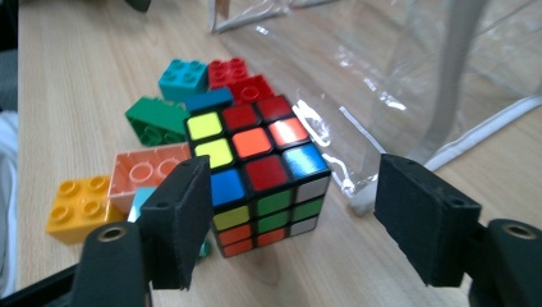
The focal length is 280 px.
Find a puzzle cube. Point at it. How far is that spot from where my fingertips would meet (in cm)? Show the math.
Where the fingertips would meet: at (292, 175), depth ≈ 11.2 cm
Puzzle cube: at (258, 169), depth ≈ 12.1 cm
Forward = object depth − fingertip depth = 12.1 − 11.2 = 0.9 cm
Right of the fingertips ≈ -1.4 cm
Down from the fingertips ≈ -0.2 cm
Total distance = √(forward² + right² + down²) = √(0.9² + (-1.4)² + (-0.2)²) = 1.7 cm
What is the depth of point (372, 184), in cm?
16.5
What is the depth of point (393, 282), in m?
0.14
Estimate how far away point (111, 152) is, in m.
0.20
